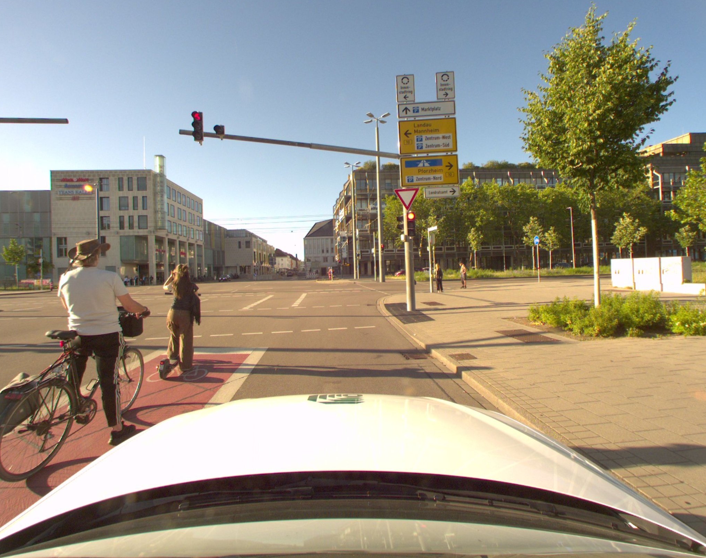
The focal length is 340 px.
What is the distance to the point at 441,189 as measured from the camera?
11202 mm

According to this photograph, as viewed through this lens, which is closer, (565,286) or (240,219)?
(565,286)

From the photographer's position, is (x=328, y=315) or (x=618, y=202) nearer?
(x=328, y=315)

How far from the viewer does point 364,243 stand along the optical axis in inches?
2860

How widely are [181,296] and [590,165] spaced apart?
8413 mm

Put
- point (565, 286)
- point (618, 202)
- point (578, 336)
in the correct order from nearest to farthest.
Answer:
point (578, 336) < point (565, 286) < point (618, 202)

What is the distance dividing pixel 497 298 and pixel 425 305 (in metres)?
3.28

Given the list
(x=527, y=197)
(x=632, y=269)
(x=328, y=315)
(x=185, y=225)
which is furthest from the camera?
(x=185, y=225)

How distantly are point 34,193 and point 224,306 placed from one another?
6893 centimetres

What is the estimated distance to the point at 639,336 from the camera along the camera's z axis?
631 cm

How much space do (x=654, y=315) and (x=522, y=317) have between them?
271cm

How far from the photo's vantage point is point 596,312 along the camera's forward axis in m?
6.75

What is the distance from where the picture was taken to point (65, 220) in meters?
56.5

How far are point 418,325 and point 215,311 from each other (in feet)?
24.3

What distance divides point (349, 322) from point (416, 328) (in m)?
1.94

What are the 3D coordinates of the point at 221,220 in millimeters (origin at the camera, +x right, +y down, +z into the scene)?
(-13343, -5778, 32744)

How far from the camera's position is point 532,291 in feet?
53.1

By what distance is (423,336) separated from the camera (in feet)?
24.1

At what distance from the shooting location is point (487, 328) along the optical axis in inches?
306

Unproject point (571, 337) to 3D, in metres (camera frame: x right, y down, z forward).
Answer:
(4.07, 1.07, 6.66)

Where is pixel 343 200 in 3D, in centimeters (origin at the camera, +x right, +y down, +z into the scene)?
(-226, -1597, 6919)

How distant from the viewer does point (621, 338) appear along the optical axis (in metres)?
6.31

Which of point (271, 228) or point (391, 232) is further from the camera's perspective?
point (391, 232)
